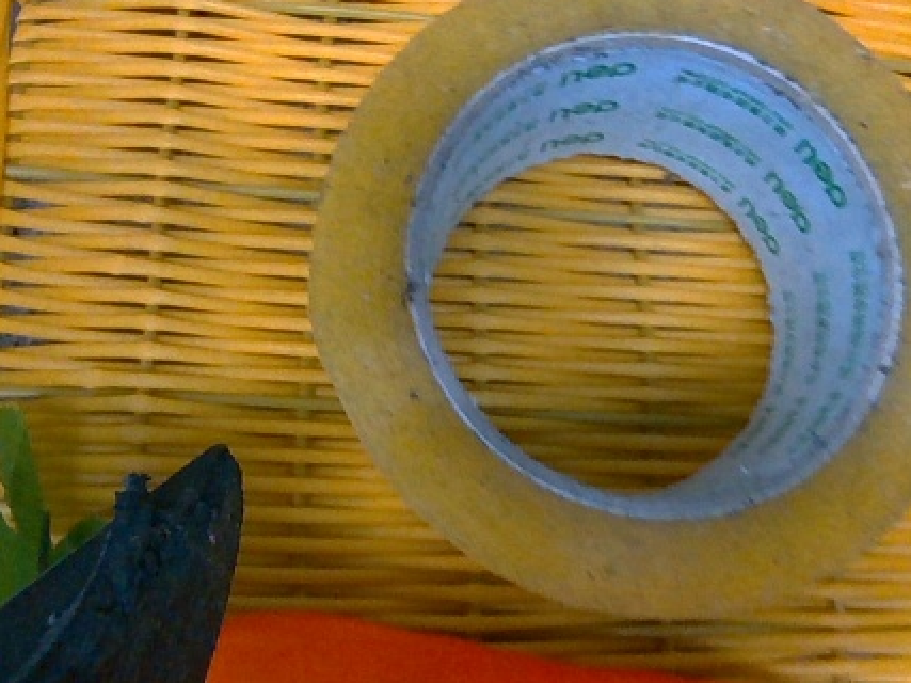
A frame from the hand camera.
If you read the photo like a line of Hebrew text, does the basket at <86, 116> come before or after the middle?
after
Pulling the tape at <692, 69> to centre it in the picture: is the leading edge its left or right side?
left
